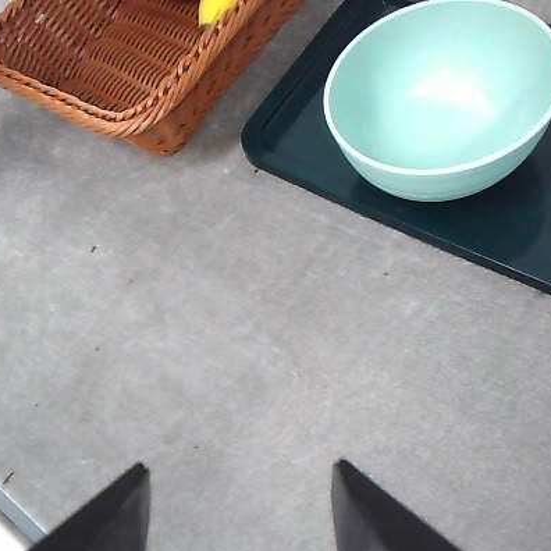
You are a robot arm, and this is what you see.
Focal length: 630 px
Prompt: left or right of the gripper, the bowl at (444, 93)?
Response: I'd say right.

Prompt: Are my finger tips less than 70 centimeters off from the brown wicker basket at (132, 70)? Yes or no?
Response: Yes

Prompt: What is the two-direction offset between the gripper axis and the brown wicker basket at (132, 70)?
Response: The gripper should go 8.0 centimeters left and 8.5 centimeters up.

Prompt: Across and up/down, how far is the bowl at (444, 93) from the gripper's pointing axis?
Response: Aligning the claw with the bowl at (444, 93) in the end effector's frame takes 12.5 centimeters right and 6.9 centimeters up.

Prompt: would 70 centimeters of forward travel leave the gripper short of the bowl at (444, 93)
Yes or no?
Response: No

